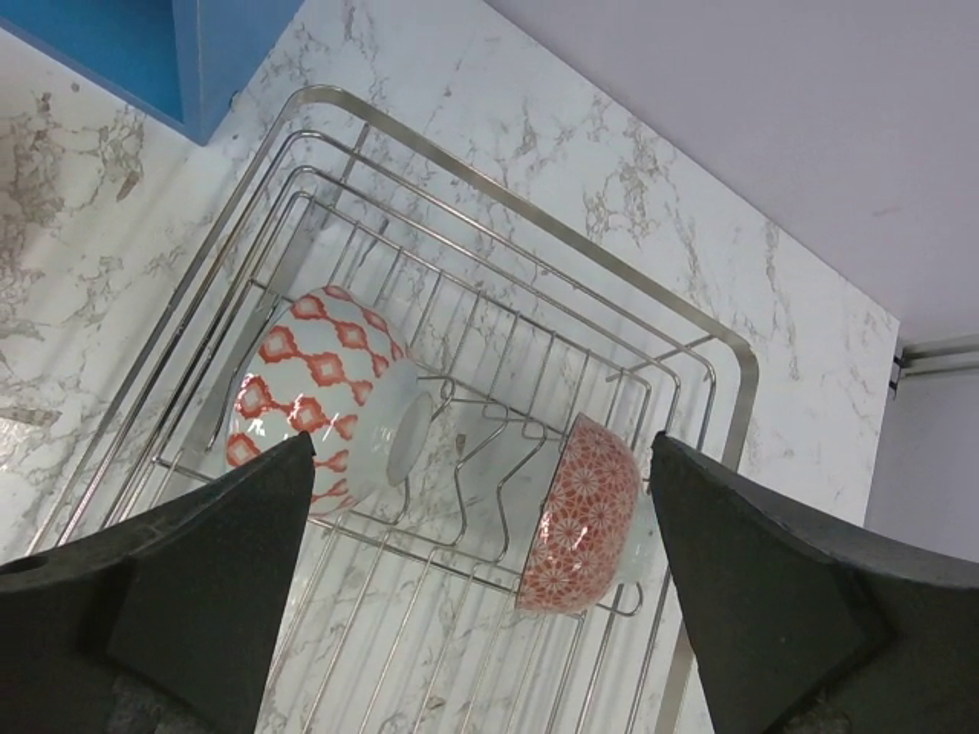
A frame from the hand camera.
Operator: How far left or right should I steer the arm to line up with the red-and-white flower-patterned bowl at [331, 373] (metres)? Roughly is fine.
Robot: left: 0.06
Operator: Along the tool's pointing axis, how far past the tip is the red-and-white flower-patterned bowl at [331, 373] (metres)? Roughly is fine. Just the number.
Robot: 0.08
